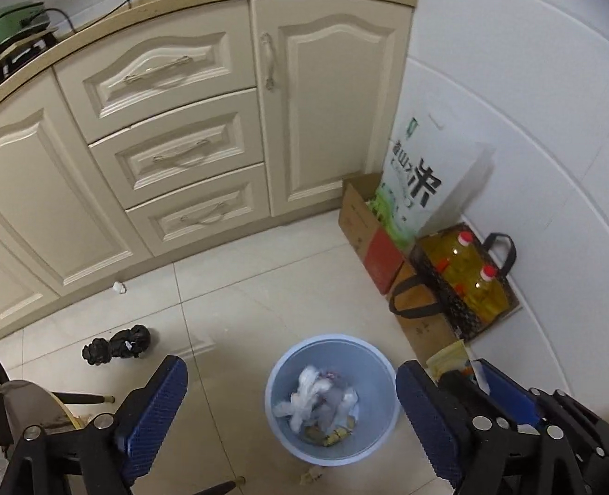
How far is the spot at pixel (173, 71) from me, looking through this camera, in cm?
45.6

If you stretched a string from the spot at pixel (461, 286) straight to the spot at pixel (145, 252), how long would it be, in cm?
86.1

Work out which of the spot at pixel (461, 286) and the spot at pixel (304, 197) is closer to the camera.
spot at pixel (461, 286)

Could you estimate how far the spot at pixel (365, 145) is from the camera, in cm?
82.5

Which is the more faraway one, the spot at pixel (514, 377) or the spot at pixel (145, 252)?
spot at pixel (145, 252)

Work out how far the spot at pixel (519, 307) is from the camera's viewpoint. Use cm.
53.9

